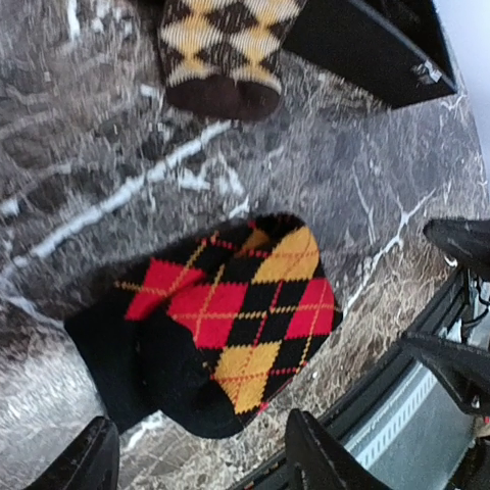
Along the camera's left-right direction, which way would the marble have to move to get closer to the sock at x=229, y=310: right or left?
right

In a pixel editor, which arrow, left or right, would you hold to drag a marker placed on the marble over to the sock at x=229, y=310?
right

